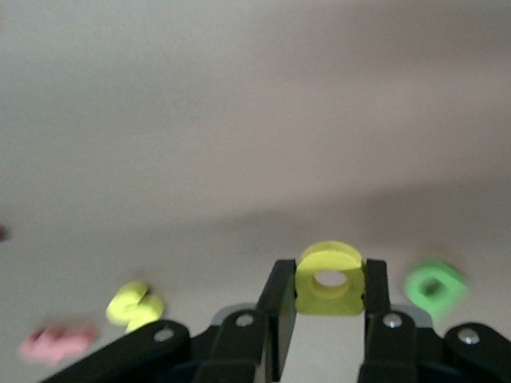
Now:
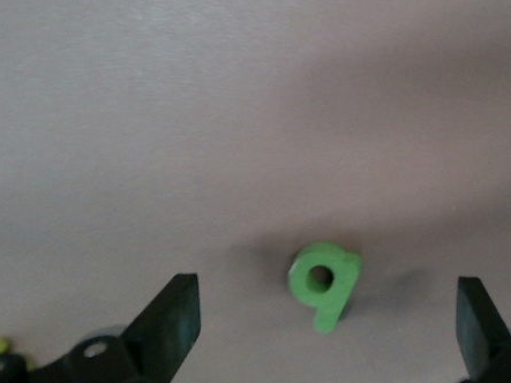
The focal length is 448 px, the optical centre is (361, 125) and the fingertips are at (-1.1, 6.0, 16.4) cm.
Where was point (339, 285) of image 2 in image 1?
[449, 293]
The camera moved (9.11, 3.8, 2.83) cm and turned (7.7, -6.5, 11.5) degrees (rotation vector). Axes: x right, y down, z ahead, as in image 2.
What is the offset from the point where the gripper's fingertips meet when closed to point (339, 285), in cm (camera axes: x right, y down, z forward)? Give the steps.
Match in image 1: (449, 293)
Lens distortion: small
With the camera's turn undone = (449, 293) rotated by (-7.7, 6.5, -11.5) degrees = (552, 344)
Shift in x = 552 - 339 = 213 px
Pixels from centre = 552 - 361 = 191 px
Depth = (focal length * move right - pixels from centre * move ahead) / shift = (448 * 9.11 - 191 * 2.83) / 213 = (4081.28 - 540.53) / 213 = 3540.75 / 213 = 16.6 cm
Right of the camera = (x - centre x) * depth / focal length = (339 - 361) * 16.6 / 448 = -0.8 cm
Down from the camera = (y - centre y) * depth / focal length = (285 - 125) * 16.6 / 448 = 5.9 cm
From the fingertips = (right, down, depth) - fingertips = (-0.8, 5.9, 16.6) - (-1.1, 6.0, 16.4) = (0.3, -0.1, 0.2) cm
Between the fingers? yes
